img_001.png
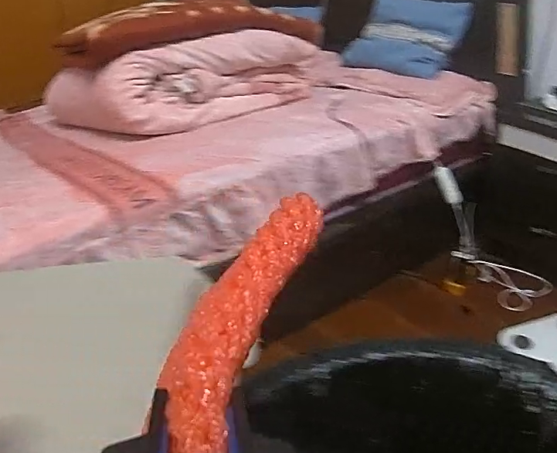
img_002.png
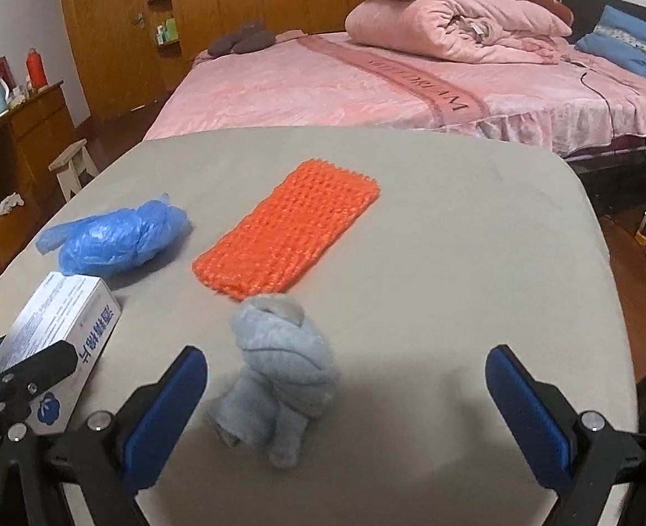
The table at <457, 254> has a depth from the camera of 195 mm.
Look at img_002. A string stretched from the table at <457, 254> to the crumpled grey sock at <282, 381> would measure 132 mm.
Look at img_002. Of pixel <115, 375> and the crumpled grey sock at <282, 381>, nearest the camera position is the crumpled grey sock at <282, 381>.
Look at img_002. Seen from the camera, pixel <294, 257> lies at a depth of 193 mm.
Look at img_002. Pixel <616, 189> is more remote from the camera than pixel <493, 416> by 695 mm.
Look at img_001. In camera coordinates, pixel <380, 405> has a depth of 301 mm.
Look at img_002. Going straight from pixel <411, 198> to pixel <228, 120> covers 504 mm.
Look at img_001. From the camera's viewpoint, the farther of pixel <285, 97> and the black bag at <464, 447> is pixel <285, 97>.
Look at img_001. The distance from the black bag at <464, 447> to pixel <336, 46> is 1986 mm.
